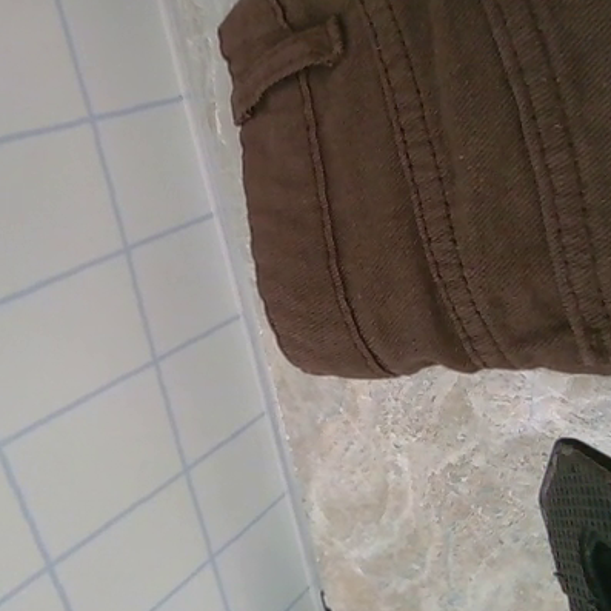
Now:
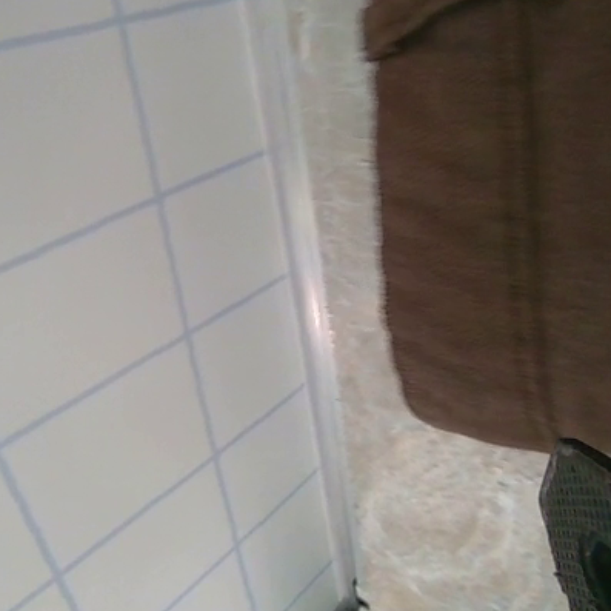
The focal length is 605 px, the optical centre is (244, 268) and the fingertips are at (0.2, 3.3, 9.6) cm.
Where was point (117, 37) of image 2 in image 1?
[90, 131]
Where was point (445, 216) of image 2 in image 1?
[285, 213]
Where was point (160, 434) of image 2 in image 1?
[136, 446]
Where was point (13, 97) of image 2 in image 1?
[14, 174]
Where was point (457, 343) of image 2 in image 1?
[301, 297]
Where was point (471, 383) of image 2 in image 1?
[314, 324]
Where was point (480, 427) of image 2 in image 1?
[330, 360]
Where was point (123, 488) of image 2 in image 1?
[106, 491]
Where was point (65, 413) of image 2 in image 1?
[55, 420]
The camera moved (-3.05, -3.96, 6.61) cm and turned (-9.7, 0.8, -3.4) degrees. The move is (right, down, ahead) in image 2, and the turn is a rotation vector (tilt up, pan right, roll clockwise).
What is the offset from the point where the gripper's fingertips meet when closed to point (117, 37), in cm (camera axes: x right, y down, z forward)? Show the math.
In image 1: (90, 131)
Lens distortion: small
Corrected for the turn = (90, 131) rotated by (9.7, -0.8, 3.4) degrees = (84, 7)
Parallax in x = 84 - 117 = -33 px
Pixels from centre = 84 - 244 = -160 px
Depth = (focal length * move right - pixels from centre * move ahead) / parallax = (605 * (-3.05) - (-160) * 6.61) / (-33) = (-1845.25 - (-1057.6)) / (-33) = -787.65 / (-33) = 23.9 cm
Right of the camera = (x - centre x) * depth / focal length = (117 - 244) * 23.9 / 605 = -5.0 cm
Down from the camera = (y - centre y) * depth / focal length = (37 - 268) * 23.9 / 605 = -9.1 cm
Offset = (right, down, depth) - fingertips = (-5.0, -9.1, 23.9) - (0.2, 3.3, 9.6) = (-5.2, -12.4, 14.3) cm
If I closed now, would that point be between the fingertips? no
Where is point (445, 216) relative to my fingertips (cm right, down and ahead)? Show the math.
In image 1: (285, 213)
Lens distortion: small
Corrected for the turn = (285, 213) rotated by (9.7, -0.8, 3.4) degrees = (284, 110)
Parallax in x = 284 - 445 = -161 px
Pixels from centre = 284 - 244 = 40 px
Depth = (focal length * move right - pixels from centre * move ahead) / parallax = (605 * (-3.05) - 40 * 6.61) / (-161) = (-1845.25 - 264.4) / (-161) = -2109.65 / (-161) = 13.1 cm
Right of the camera = (x - centre x) * depth / focal length = (445 - 244) * 13.1 / 605 = 4.4 cm
Down from the camera = (y - centre y) * depth / focal length = (216 - 268) * 13.1 / 605 = -1.1 cm
Offset = (right, down, depth) - fingertips = (4.4, -1.1, 13.1) - (0.2, 3.3, 9.6) = (4.2, -4.4, 3.5) cm
If I closed now, would that point be between the fingertips? no
